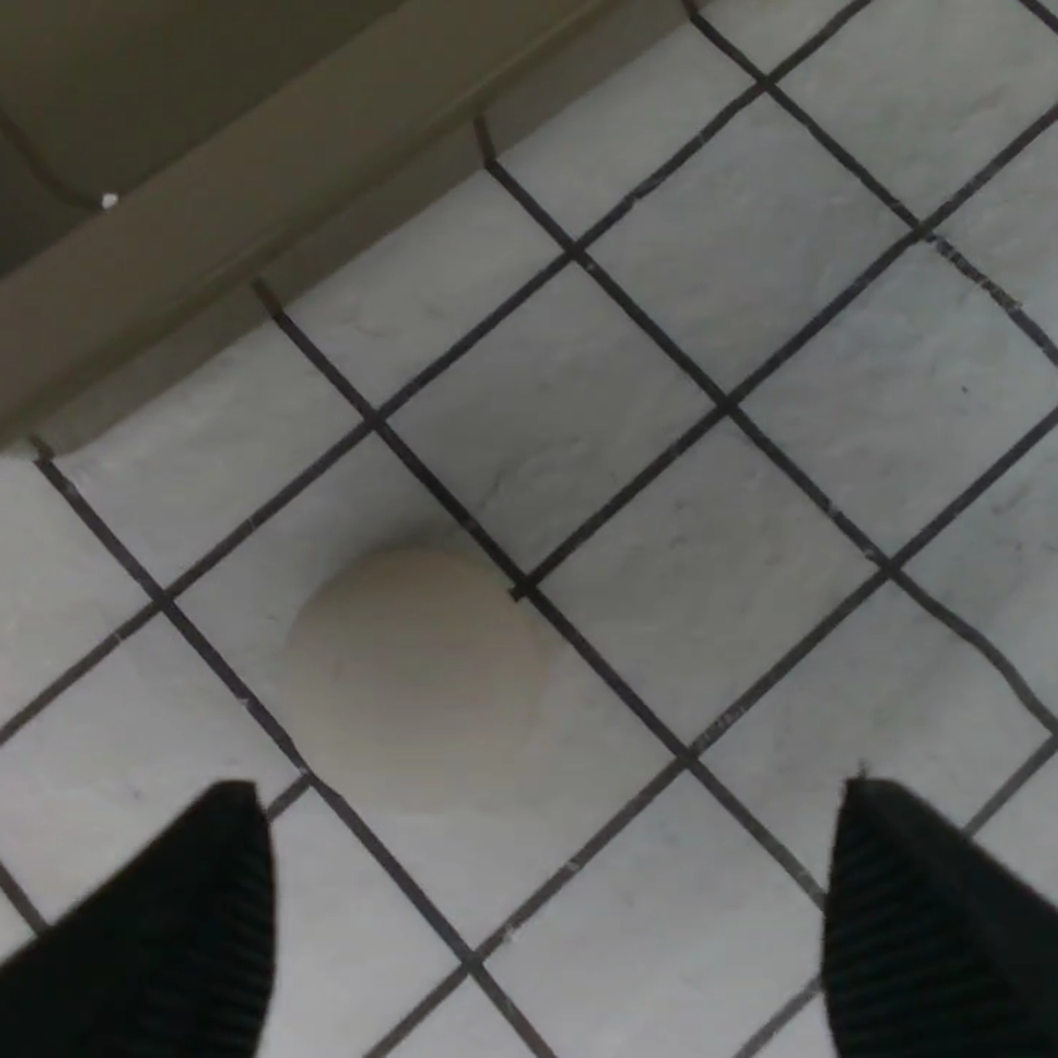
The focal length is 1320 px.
[INFO] the white table tennis ball aperture needed: 4.3 cm
[INFO] the white table tennis ball depth from viewpoint: 22.1 cm
